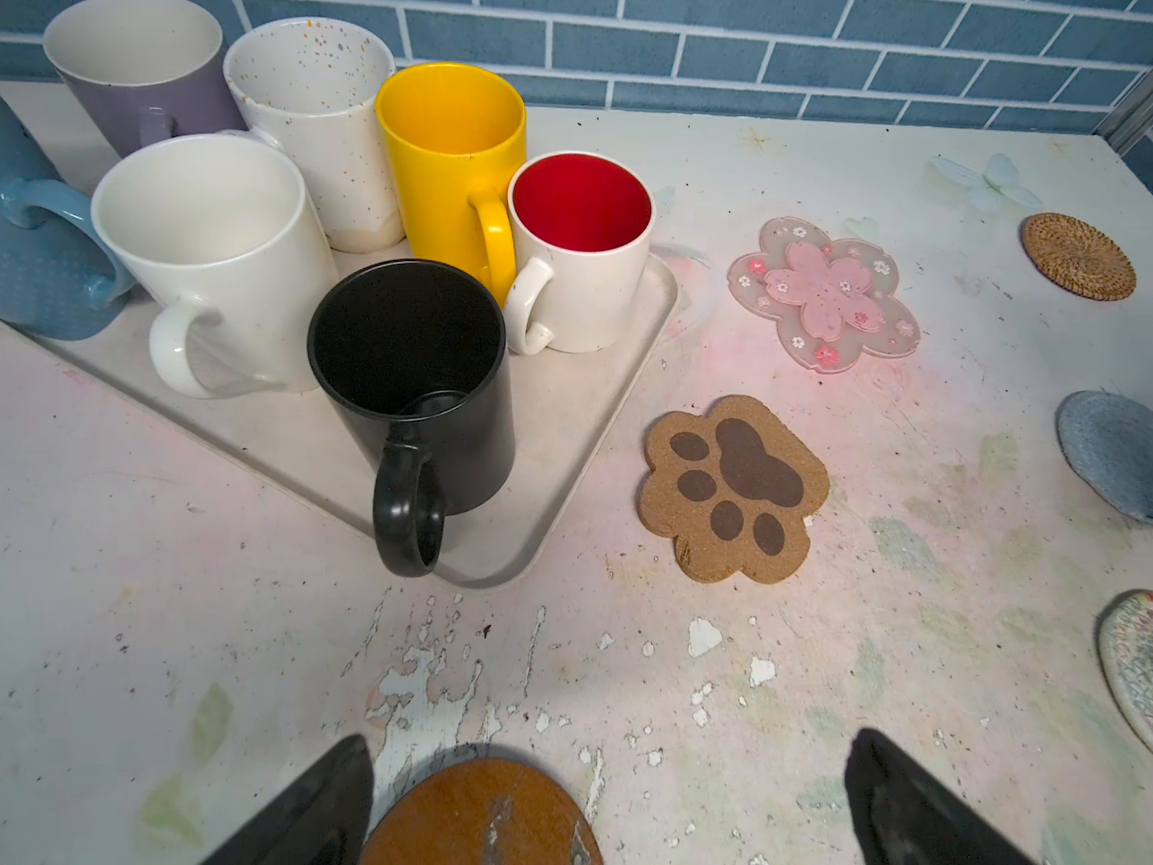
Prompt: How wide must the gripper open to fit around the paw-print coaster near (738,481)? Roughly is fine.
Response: 0.12 meters.

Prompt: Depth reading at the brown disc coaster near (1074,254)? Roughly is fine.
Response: 0.46 meters.

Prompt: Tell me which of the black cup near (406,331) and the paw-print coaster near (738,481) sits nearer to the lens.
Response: The black cup.

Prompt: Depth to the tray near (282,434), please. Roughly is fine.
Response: 0.28 meters.

